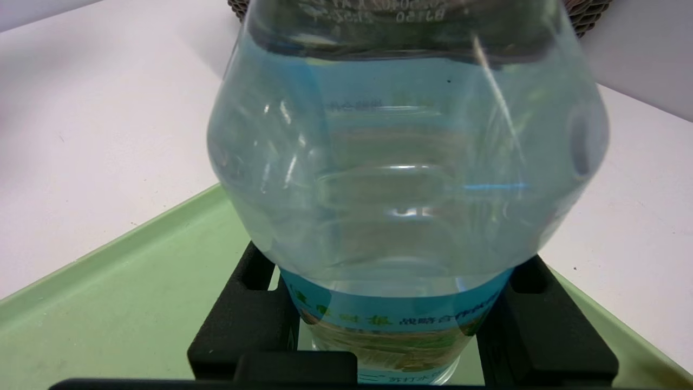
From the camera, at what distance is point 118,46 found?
14.70 inches

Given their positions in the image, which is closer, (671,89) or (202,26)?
(671,89)

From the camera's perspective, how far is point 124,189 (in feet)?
0.77

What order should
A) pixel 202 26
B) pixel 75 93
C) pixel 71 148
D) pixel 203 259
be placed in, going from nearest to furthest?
pixel 203 259
pixel 71 148
pixel 75 93
pixel 202 26

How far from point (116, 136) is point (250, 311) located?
0.26 meters

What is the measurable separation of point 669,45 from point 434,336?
0.26 m

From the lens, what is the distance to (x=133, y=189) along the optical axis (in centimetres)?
23.3

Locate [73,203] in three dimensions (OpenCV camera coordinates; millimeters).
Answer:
(-183, 4, 230)

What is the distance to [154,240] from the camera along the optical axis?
203 millimetres

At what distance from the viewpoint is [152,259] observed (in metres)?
0.19

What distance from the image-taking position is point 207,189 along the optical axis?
8.66 inches

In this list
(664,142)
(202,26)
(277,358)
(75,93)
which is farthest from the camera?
(202,26)

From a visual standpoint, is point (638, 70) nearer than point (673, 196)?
No

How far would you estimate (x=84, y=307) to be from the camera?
0.18 m

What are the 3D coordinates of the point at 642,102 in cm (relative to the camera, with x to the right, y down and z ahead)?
(20.3, -6.6, 24.1)

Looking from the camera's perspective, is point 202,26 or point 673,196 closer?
point 673,196

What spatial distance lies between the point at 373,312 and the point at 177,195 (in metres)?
0.20

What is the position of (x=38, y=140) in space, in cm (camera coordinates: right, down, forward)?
(-24.8, -4.6, 27.8)

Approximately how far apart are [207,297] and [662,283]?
0.22m

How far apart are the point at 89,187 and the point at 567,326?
0.918ft

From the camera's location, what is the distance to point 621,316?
0.15m

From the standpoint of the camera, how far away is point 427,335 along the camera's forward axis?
7.5cm

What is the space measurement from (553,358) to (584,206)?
0.525 ft
